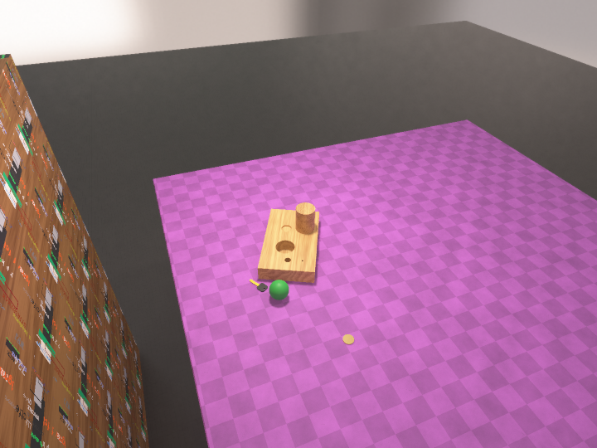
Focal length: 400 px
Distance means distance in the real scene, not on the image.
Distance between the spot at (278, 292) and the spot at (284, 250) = 15.9 centimeters
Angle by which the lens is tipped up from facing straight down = 50 deg
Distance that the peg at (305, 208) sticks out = 6.1 centimeters
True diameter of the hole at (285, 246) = 4.5 centimeters
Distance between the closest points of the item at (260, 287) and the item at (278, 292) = 1.8 centimeters
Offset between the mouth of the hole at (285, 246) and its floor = 2.9 centimeters
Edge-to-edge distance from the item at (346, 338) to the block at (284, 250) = 14.8 centimeters
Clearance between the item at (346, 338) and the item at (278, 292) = 14.4 centimeters
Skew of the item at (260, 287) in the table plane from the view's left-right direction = 38 deg
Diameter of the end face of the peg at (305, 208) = 4.7 centimeters
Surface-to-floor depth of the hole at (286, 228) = 0.4 centimeters
